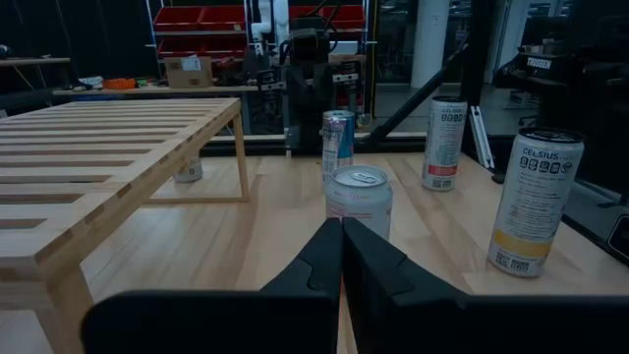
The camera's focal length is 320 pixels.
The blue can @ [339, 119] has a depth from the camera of 485 millimeters.
